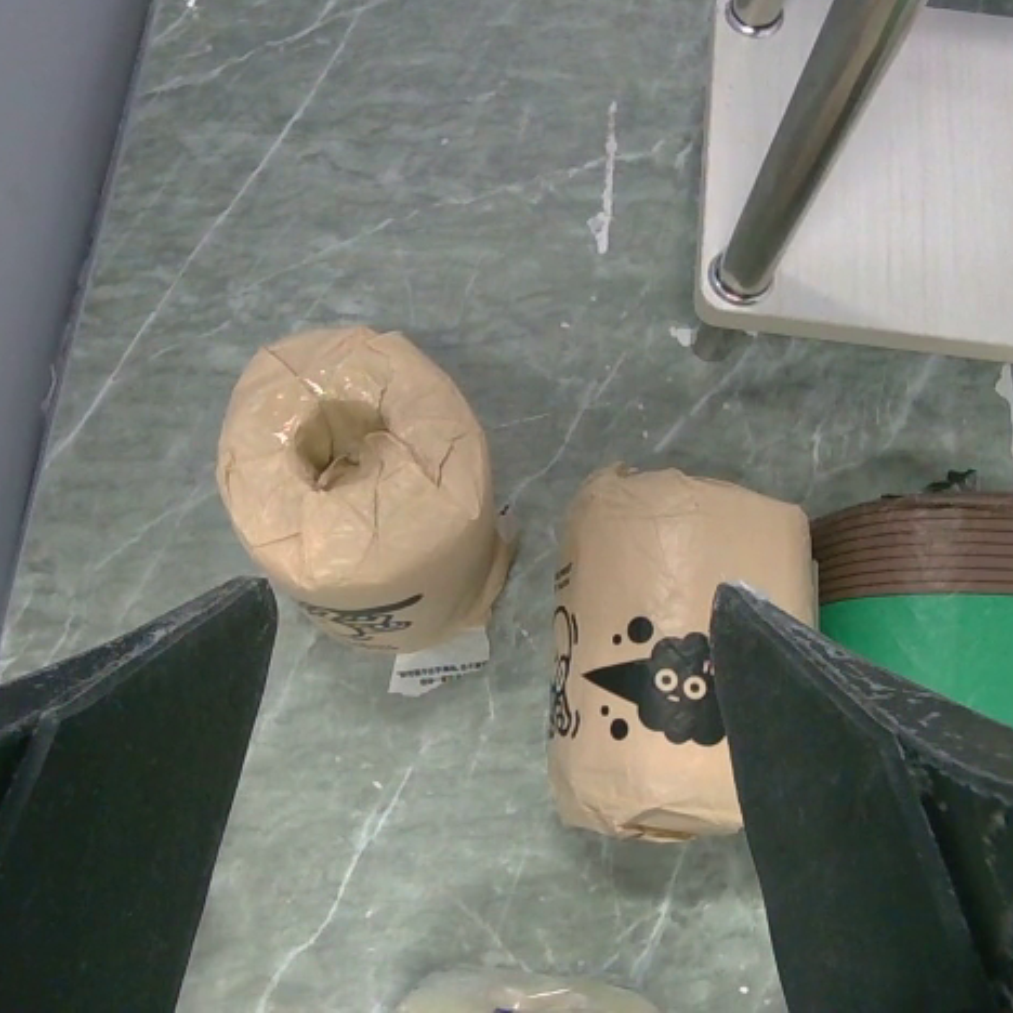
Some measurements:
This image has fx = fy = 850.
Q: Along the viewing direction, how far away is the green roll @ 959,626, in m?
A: 0.315 meters
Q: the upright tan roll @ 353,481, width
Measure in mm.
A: 93 millimeters
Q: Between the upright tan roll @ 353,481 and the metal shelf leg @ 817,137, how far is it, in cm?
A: 20.4 centimeters
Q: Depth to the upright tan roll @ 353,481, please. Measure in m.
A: 0.310 meters
